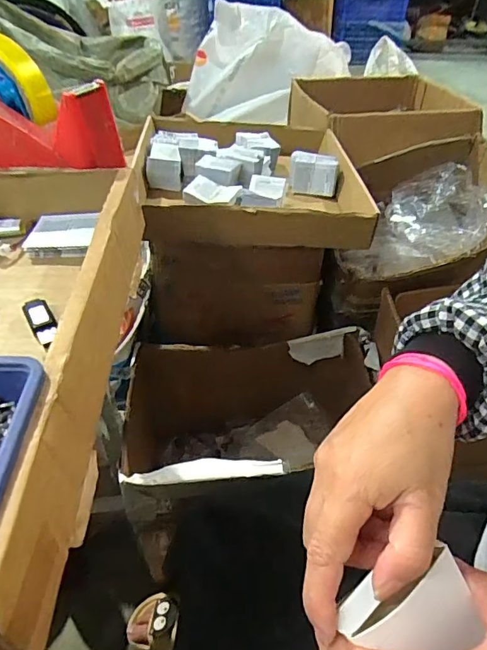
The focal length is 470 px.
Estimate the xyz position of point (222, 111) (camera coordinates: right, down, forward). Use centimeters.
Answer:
(-5.8, -61.7, 137.1)

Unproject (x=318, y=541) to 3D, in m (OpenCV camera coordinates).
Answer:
(0.038, 0.107, 0.227)

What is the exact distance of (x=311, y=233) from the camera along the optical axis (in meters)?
0.68

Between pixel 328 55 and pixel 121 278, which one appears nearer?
pixel 121 278

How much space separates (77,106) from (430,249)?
62.0 cm

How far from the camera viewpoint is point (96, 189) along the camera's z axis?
40.8cm

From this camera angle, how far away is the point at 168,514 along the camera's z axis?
72.1 cm

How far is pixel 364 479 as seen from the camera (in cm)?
23.1

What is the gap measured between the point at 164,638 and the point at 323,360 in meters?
0.56

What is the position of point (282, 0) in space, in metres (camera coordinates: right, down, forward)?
(0.202, -1.664, 2.442)

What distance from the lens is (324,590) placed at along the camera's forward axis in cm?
22.1

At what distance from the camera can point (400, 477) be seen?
229 mm

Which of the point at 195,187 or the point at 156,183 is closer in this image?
the point at 195,187

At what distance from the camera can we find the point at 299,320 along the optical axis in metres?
0.90

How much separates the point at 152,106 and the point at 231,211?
31.78 inches

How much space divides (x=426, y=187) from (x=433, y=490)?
788 millimetres

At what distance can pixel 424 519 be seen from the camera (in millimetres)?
224

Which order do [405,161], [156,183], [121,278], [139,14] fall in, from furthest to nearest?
[139,14] > [405,161] > [156,183] > [121,278]

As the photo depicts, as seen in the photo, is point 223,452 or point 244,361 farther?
point 223,452

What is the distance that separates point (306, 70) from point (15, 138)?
1247 mm

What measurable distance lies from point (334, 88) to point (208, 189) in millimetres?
643

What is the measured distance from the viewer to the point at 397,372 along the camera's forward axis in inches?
10.82

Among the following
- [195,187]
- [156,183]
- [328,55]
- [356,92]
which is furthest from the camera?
[328,55]
